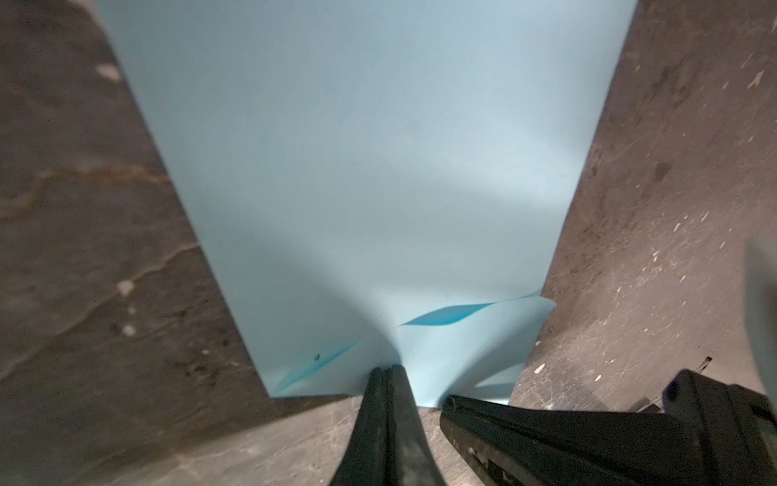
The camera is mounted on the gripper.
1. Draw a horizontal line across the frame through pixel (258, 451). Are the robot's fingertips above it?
yes
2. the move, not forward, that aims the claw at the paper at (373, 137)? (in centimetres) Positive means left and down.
[+0.2, -7.8]
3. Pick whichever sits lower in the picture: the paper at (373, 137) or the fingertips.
the fingertips
